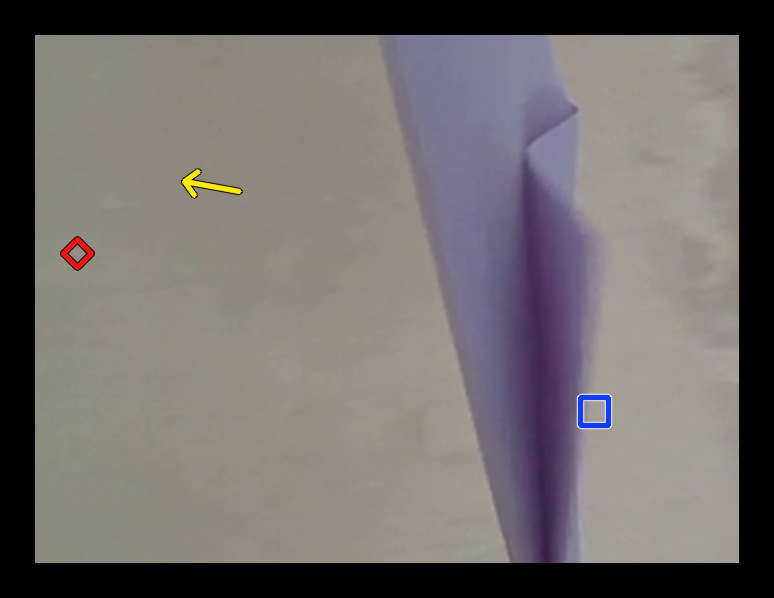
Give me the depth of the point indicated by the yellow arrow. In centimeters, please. 25.8
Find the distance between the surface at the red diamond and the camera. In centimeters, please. 25.7
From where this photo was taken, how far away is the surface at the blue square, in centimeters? 25.7
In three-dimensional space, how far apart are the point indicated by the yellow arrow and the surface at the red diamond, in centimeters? 3.1
